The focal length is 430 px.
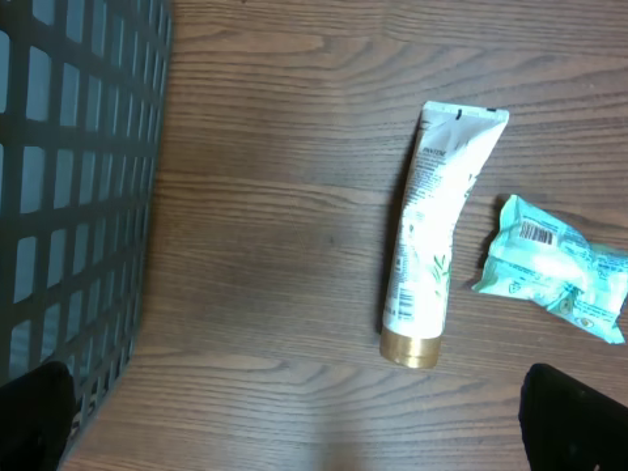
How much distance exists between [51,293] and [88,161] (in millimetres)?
69

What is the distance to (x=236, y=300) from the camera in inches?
15.02

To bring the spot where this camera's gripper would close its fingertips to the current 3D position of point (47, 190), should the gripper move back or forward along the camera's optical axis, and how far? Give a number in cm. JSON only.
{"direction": "forward", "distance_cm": 8.0}

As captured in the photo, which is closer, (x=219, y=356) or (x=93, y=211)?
(x=93, y=211)

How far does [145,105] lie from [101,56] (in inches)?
3.52

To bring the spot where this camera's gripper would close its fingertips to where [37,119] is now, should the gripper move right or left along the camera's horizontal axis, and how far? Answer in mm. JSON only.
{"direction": "left", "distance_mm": 101}

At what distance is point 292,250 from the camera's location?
0.375 metres

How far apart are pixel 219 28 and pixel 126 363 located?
11.41 inches

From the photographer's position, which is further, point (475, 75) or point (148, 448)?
point (148, 448)

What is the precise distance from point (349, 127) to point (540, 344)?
10.08 inches

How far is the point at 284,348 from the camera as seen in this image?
1.273 feet

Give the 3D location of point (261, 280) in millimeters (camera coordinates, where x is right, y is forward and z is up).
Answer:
(-48, 379, -40)

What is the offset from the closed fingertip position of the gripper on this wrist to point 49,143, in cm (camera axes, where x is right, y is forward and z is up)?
(-10.4, 7.5, 7.2)

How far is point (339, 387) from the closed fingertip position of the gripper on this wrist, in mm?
318

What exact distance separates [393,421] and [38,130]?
0.368 metres

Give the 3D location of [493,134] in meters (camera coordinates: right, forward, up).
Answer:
(0.125, 0.304, 0.071)

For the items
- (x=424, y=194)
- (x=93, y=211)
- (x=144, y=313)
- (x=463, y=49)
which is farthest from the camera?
(x=144, y=313)

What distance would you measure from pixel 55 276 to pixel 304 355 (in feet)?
0.794

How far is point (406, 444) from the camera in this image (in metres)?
0.401

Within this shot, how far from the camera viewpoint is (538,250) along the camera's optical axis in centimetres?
33.4

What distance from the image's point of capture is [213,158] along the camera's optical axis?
1.194 feet

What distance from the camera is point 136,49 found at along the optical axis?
25.6 cm

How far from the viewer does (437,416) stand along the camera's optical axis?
0.397 m

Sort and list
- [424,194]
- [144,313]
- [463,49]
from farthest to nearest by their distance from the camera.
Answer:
[144,313] > [463,49] > [424,194]

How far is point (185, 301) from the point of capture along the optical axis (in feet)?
1.253

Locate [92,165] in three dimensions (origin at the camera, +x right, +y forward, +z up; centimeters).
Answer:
(-11.7, 21.8, 3.7)

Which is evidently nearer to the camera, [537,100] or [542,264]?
[542,264]
